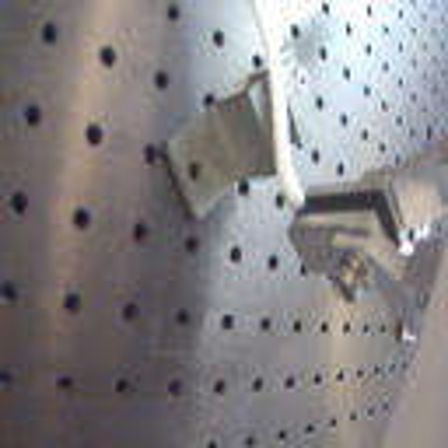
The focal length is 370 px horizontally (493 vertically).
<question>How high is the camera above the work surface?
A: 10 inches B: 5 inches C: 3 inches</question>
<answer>B</answer>
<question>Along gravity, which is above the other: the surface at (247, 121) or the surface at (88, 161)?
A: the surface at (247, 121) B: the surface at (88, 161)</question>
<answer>A</answer>
